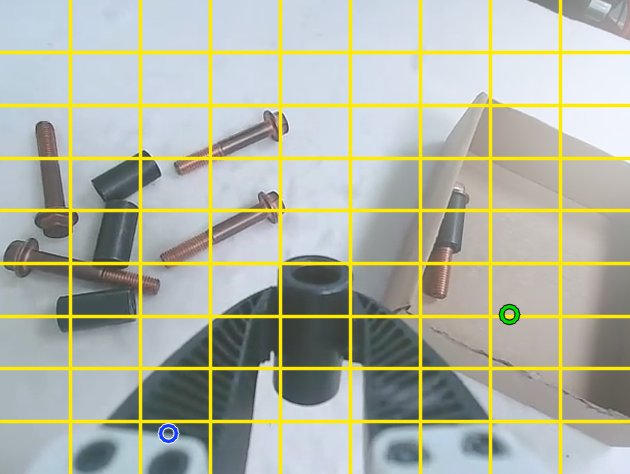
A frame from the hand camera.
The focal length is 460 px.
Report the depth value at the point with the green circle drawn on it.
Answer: 29.0 centimetres
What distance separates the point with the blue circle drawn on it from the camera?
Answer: 8.3 centimetres
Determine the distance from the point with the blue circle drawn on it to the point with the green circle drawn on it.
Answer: 25.5 centimetres
